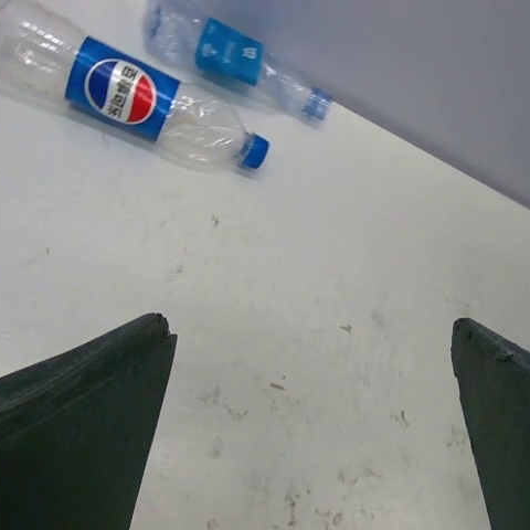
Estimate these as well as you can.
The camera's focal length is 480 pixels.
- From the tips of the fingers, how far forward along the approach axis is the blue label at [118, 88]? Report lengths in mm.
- 267 mm.
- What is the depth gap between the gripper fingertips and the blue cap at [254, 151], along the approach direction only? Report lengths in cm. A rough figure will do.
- 28 cm.
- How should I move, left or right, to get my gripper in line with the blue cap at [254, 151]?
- Left.
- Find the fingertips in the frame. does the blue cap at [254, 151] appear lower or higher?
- Higher.
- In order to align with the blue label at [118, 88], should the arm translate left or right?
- Left.
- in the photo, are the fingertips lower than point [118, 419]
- No.
